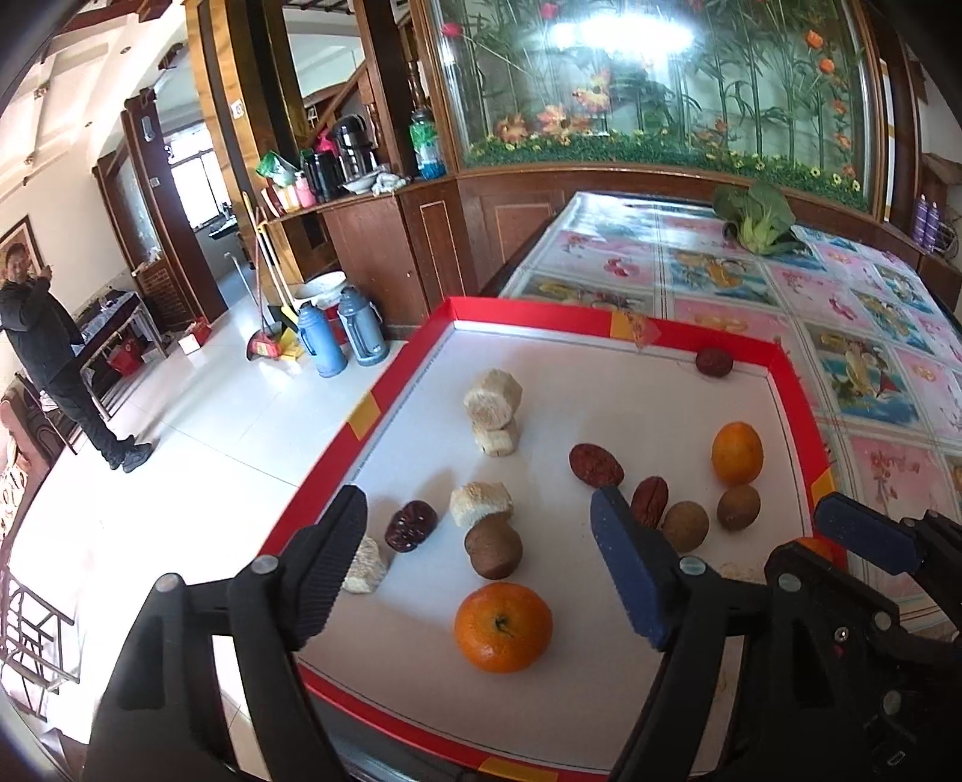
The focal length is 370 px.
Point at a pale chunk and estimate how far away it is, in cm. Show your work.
Location: (481, 504)
Edges: (449, 512), (509, 494)
Apparent size = √((509 - 449)² + (512 - 494)²) = 63 px
Actual size ≈ 2.7 cm
Distance from the camera = focal length · actual size / apparent size = 370 · 2.7 / 63 = 15.9 cm
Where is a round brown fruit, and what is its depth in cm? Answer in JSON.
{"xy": [495, 546], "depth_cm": 14.1}
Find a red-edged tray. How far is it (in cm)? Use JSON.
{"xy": [788, 385], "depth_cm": 18.0}
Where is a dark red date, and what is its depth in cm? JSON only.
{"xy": [410, 525], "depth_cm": 15.4}
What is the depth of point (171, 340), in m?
2.685
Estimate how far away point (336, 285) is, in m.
1.677
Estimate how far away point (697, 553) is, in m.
0.135
